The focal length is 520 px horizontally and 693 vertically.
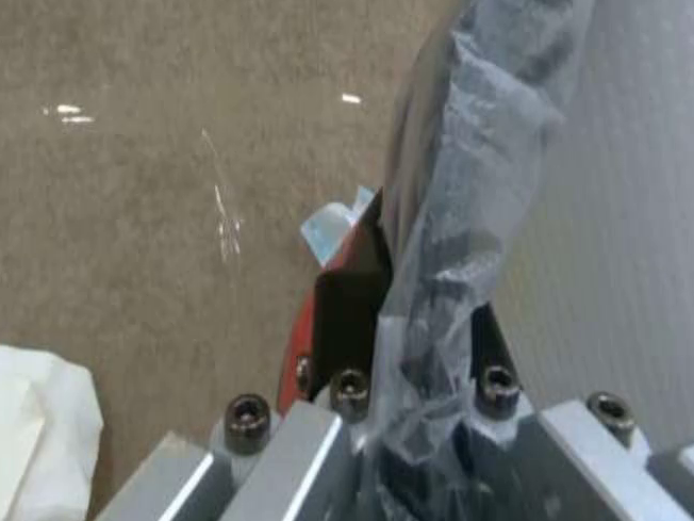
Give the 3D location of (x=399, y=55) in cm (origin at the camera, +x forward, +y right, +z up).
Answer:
(57.1, 5.9, 16.9)

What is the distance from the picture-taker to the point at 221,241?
451 millimetres

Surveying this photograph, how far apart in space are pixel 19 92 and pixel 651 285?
1.654 feet

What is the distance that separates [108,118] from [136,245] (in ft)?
0.340

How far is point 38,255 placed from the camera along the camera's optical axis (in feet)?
1.359

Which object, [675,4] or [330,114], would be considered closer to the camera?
[675,4]

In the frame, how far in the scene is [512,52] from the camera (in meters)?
0.107

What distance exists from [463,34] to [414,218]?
0.030 meters

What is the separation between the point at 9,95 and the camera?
1.502 feet

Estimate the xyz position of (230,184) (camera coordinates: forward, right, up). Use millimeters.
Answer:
(472, -105, 52)

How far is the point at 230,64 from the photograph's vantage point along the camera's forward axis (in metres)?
0.520

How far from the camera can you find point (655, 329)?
180 millimetres

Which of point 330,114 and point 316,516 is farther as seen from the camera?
point 330,114

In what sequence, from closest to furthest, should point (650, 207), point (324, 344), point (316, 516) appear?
point (316, 516) < point (324, 344) < point (650, 207)

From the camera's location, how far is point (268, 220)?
468 millimetres

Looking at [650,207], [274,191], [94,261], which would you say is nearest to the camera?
[650,207]

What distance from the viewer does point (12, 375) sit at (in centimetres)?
34.8

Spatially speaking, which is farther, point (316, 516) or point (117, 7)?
point (117, 7)

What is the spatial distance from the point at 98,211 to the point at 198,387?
0.146 m

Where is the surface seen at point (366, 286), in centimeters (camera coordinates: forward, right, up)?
(12.1, 0.5, -0.4)

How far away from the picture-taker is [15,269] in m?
0.406

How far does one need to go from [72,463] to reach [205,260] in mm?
157

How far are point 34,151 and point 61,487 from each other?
0.230 meters
